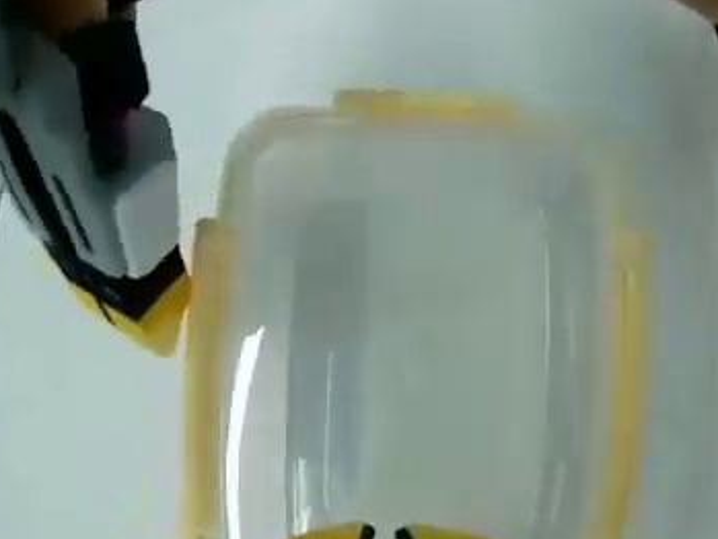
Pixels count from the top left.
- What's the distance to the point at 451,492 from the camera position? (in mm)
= 179
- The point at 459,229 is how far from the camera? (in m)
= 0.201
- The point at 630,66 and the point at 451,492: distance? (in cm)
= 25.9
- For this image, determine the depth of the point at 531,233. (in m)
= 0.195
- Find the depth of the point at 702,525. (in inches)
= 5.8
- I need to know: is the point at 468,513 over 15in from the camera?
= no
